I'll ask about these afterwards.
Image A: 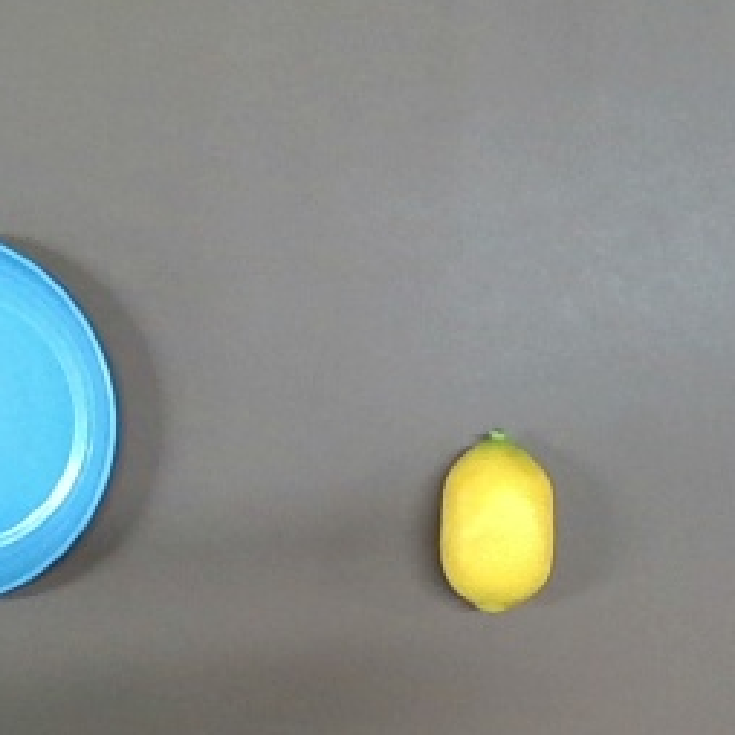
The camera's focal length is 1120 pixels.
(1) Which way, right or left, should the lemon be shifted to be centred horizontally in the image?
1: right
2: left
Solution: 2: left
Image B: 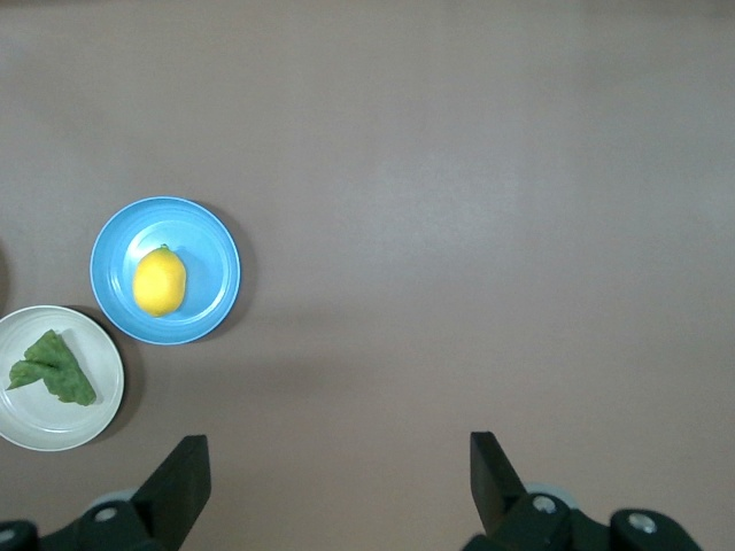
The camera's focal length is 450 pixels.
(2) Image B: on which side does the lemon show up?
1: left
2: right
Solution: 1: left
